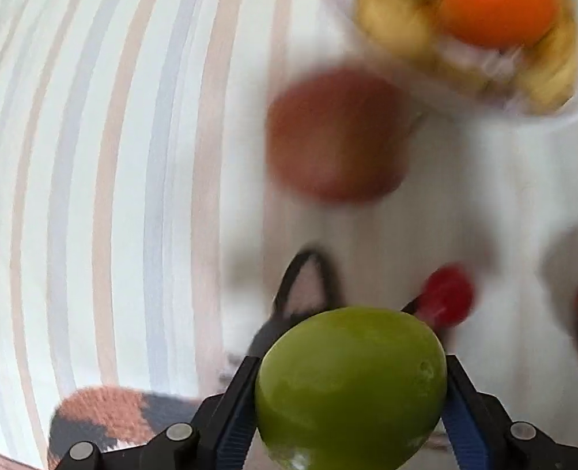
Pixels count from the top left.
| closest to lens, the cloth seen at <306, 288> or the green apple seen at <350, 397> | the green apple |
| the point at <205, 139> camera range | 182 millimetres |
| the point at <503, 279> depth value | 167 millimetres |
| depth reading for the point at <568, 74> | 138 millimetres |
